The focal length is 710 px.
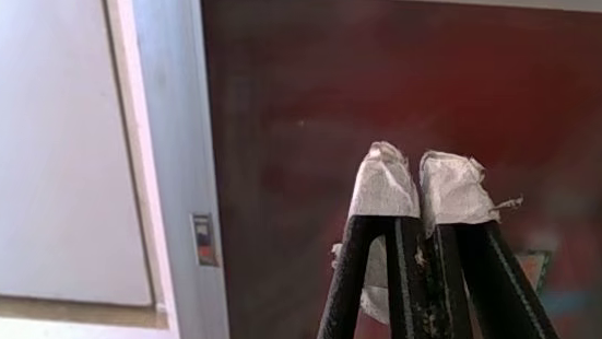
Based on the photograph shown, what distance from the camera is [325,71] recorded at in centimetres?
76.1

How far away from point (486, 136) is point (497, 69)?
0.084m

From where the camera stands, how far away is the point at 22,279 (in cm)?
133.9

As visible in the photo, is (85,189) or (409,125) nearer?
(409,125)

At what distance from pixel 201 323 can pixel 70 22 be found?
464 mm

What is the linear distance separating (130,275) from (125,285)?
0.105ft

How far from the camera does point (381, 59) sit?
745 millimetres

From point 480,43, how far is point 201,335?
22.89 inches

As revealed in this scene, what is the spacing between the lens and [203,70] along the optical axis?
0.780 m

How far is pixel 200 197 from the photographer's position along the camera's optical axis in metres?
0.881

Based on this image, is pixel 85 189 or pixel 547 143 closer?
pixel 547 143

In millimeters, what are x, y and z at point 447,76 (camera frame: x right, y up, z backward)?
(157, 100, -746)

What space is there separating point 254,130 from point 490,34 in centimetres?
28.4

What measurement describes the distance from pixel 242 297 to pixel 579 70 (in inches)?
21.00

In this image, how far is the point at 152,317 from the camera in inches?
52.73

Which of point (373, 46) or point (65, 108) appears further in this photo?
point (65, 108)

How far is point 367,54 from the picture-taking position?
74.3 centimetres

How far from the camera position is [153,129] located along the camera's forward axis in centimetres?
83.2

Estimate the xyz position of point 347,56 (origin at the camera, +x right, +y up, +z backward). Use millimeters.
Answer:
(51, 119, -747)

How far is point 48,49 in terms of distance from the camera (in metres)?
1.052

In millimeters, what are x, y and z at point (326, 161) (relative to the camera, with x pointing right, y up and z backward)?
(31, 9, -828)
